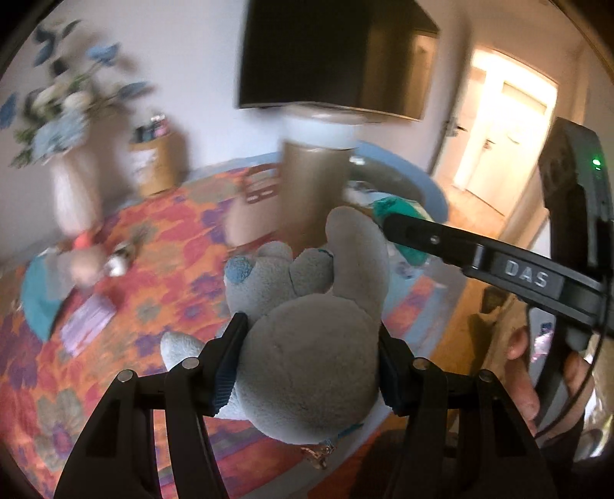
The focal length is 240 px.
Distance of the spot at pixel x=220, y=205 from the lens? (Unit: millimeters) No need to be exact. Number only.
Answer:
392
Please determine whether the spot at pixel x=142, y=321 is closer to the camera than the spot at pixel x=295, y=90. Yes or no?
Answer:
Yes.
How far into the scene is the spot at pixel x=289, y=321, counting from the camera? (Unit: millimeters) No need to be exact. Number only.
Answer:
90
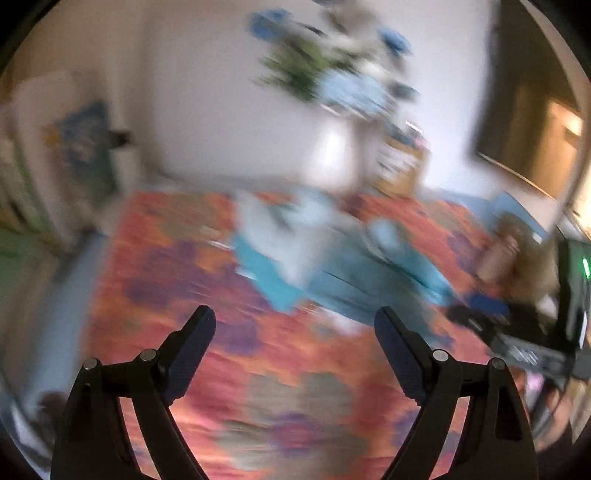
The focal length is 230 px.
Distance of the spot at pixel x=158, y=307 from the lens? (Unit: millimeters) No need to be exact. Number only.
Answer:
212
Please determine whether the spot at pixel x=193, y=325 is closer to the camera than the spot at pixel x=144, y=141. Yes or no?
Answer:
Yes.
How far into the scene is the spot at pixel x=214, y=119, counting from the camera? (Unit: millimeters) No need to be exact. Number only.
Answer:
349
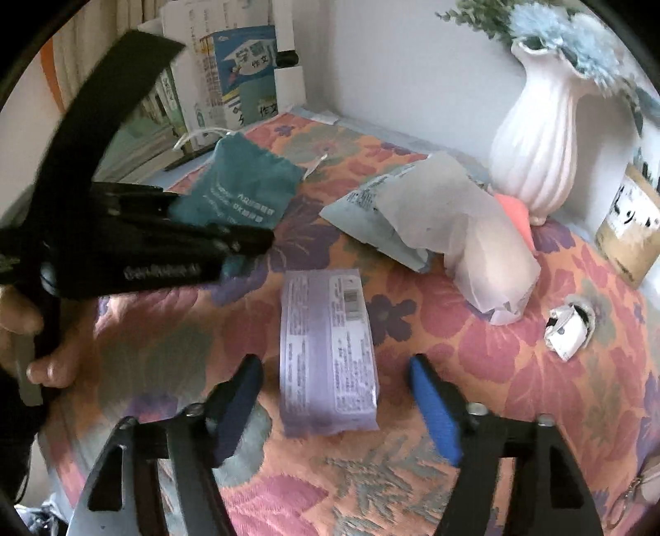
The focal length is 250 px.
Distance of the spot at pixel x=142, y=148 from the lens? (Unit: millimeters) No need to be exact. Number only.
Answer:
285
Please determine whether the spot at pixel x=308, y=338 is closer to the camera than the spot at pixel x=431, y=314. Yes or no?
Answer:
Yes.
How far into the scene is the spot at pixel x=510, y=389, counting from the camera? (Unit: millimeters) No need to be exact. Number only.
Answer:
106
